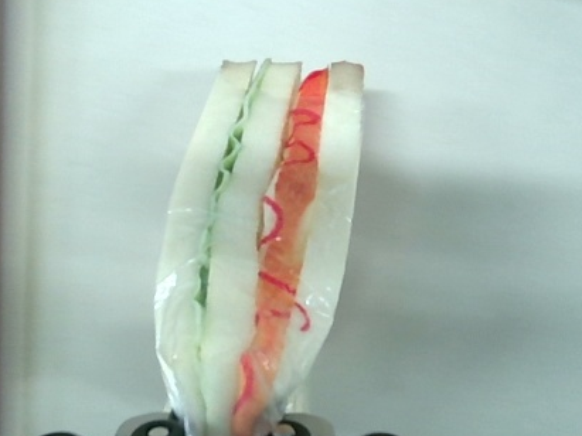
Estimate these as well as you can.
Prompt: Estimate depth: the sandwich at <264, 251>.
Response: 13.7cm

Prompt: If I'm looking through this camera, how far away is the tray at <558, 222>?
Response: 22.2cm

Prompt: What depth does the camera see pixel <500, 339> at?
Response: 23.6cm

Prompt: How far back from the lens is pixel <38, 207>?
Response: 23.1cm

